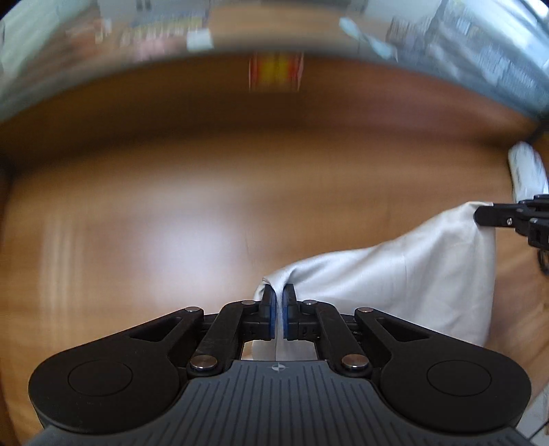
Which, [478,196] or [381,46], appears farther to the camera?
[478,196]

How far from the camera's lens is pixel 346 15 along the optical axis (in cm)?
20.9

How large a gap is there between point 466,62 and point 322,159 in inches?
12.05

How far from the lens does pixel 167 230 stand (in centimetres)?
25.1

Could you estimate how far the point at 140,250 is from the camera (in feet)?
0.780

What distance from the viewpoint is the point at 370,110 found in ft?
1.092

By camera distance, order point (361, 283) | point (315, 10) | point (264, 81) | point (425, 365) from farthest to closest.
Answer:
point (264, 81) → point (315, 10) → point (361, 283) → point (425, 365)

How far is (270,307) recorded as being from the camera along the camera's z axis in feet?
0.353

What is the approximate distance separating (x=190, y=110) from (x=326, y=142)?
0.183m

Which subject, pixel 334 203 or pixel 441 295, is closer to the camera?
pixel 441 295

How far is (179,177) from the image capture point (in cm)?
27.6

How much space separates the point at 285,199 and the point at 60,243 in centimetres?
27.7

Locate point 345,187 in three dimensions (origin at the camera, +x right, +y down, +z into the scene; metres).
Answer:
(0.080, -0.051, 0.298)

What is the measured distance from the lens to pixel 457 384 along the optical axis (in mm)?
44

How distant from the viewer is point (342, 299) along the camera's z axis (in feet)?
0.481

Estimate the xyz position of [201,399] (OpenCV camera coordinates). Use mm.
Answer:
(-17, 38, 47)

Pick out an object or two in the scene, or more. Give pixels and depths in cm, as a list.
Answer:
- wooden table [172, 212]: 25.9 cm
- white garment [395, 285]: 15.4 cm

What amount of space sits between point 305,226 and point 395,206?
0.401 feet
